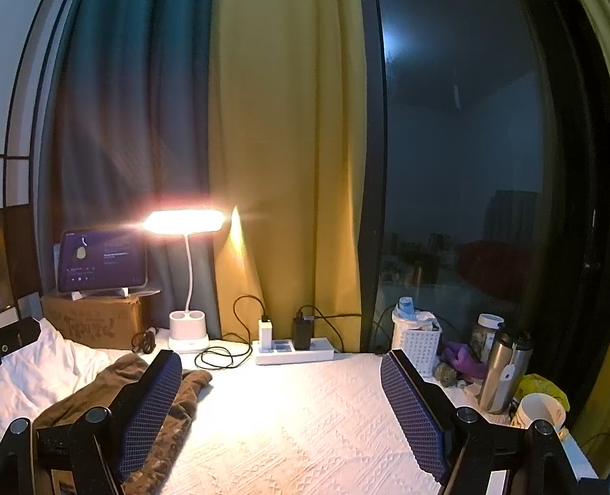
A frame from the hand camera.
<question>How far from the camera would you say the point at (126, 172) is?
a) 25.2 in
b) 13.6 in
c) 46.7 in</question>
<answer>a</answer>
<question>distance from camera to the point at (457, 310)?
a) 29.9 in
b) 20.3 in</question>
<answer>a</answer>
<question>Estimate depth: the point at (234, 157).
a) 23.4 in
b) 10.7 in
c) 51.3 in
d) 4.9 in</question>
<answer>a</answer>
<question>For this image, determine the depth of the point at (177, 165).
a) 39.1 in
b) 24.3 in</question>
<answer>b</answer>
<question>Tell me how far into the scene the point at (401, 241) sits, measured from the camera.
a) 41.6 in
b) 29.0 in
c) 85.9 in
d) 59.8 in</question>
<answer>b</answer>
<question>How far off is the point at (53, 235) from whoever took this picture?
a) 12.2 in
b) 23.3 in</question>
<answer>b</answer>
